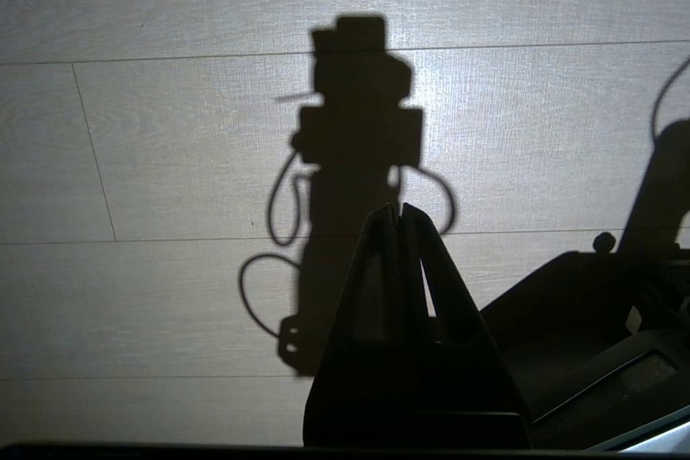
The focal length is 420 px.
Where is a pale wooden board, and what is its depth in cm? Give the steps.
Pixel: (25, 181)
Edges: (26, 66), (31, 241)
Span in pixels = sqrt((31 - 26)^2 + (241 - 66)^2) = 175 px
Real span: about 20.0 cm
Distance from the camera = focal length * real span / span in pixels = 420 * 20.0 / 175 = 48.0 cm
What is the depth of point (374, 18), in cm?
40.5
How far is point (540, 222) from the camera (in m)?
0.473
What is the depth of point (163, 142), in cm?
44.8
